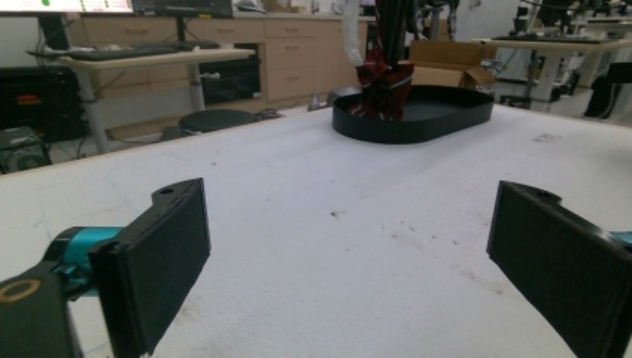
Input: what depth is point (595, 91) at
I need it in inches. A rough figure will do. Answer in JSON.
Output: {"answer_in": 104}
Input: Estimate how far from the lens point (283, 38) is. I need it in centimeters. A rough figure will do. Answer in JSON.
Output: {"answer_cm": 286}
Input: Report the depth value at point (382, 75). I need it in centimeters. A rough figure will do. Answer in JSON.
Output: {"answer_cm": 40}
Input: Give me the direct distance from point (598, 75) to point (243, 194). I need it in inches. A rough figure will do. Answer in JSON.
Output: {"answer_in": 132}
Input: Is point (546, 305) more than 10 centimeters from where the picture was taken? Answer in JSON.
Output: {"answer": false}
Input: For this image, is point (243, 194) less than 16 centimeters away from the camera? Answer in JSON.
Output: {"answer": false}
